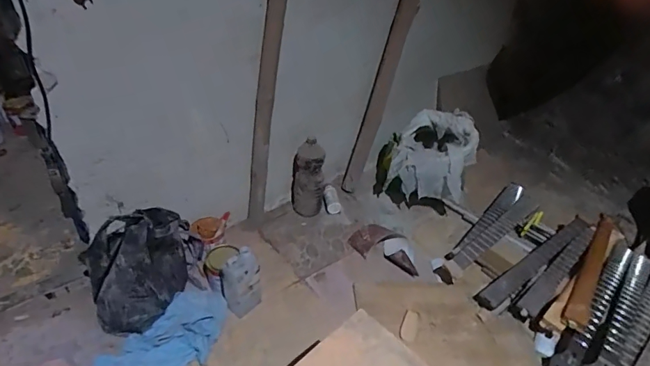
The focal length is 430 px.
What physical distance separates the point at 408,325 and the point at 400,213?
0.494 meters

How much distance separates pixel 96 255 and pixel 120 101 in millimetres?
381

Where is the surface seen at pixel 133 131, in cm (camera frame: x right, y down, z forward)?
(-50.7, -13.6, 114.2)

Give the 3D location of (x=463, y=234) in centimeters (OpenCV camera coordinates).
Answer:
(50.6, 19.0, 157.6)

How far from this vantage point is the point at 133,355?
1.103 metres

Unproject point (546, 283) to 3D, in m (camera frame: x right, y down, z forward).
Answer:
(0.664, 0.301, 1.289)

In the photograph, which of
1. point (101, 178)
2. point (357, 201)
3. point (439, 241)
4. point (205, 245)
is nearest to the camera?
point (101, 178)

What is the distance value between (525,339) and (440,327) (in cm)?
23.8

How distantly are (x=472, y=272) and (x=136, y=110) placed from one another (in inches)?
43.69

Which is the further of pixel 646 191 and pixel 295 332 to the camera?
pixel 646 191

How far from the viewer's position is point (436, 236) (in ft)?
5.161

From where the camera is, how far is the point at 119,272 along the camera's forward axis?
1.072 metres

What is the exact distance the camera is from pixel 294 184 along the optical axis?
5.087ft

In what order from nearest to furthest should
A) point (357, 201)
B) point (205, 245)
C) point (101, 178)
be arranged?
point (101, 178), point (205, 245), point (357, 201)

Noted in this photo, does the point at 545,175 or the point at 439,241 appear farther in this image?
the point at 545,175

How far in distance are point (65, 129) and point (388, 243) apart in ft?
3.299

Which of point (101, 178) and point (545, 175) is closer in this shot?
point (101, 178)

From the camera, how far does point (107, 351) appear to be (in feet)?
3.675

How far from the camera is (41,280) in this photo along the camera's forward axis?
4.155 ft

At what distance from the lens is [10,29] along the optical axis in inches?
75.63

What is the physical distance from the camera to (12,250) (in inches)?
53.54

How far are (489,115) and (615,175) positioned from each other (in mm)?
572

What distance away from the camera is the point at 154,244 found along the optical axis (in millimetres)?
1126
